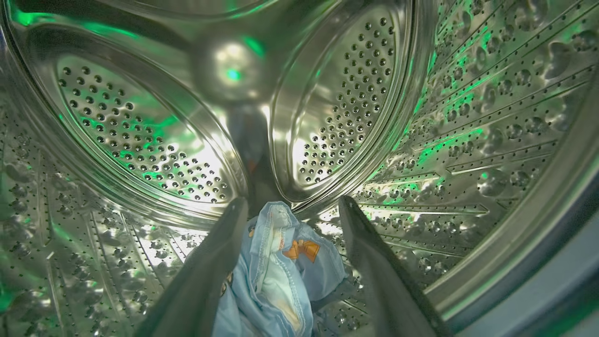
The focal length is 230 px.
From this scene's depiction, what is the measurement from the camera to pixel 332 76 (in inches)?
12.45

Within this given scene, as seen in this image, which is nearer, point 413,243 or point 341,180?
point 413,243

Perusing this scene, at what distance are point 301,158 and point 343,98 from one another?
0.109 m

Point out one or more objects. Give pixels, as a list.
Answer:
- steel drum [141,141]

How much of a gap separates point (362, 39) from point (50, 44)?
360mm

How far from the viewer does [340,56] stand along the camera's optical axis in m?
0.305

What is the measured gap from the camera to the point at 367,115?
1.140 feet

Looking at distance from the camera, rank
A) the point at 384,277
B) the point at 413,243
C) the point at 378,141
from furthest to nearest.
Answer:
1. the point at 378,141
2. the point at 413,243
3. the point at 384,277

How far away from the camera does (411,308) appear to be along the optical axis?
0.055 meters

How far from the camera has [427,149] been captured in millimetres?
284

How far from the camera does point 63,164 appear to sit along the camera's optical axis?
283mm

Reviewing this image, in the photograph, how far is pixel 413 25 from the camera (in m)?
0.278

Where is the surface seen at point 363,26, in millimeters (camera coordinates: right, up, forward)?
(85, 174, 290)

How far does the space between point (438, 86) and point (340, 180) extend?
0.188m

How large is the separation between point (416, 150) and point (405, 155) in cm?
1.9

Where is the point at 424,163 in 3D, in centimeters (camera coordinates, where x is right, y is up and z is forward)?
(15.8, -0.1, 28.5)

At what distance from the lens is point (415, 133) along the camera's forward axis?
12.24 inches

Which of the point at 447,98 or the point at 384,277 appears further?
the point at 447,98
